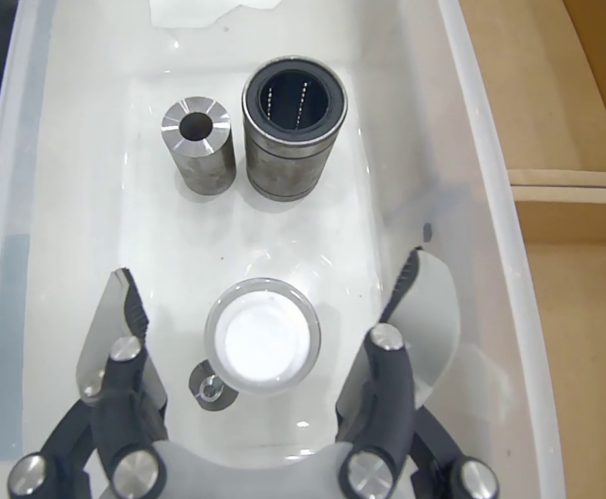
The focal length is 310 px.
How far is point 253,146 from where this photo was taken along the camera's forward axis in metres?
0.163

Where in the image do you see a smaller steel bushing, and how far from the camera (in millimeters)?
[199, 146], 163 millimeters

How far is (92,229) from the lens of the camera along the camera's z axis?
0.181 meters

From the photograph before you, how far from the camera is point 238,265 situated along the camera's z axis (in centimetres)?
20.0

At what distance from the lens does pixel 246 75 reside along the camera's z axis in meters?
0.235

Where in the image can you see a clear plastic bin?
[486, 190]

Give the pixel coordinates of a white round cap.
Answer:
[262, 345]

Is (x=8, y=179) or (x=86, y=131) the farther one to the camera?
(x=86, y=131)

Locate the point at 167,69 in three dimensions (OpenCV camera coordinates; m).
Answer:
(-0.101, -0.134, 0.222)

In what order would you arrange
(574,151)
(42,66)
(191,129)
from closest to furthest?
(42,66) → (191,129) → (574,151)

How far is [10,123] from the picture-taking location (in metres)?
0.105

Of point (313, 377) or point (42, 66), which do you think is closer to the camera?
point (42, 66)

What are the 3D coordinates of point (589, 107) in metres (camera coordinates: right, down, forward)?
(0.234, -0.117, 0.263)

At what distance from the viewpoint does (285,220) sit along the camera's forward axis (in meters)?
0.211

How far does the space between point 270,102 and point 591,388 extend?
0.274m

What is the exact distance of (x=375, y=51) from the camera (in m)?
0.215

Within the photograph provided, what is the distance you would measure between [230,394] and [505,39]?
352 millimetres

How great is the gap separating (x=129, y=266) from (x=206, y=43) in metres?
0.162

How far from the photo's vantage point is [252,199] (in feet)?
0.695

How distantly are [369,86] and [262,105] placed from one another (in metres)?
0.109

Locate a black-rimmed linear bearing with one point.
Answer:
(292,125)
